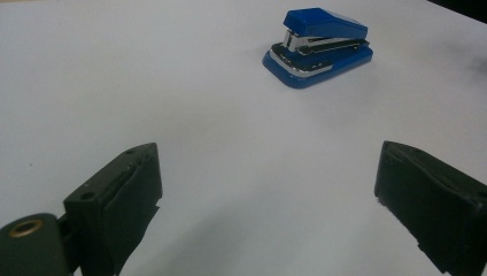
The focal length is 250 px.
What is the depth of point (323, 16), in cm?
22.2
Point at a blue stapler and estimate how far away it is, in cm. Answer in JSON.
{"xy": [323, 48], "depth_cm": 24.4}
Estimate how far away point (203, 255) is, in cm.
13.0
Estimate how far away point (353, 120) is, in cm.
22.0
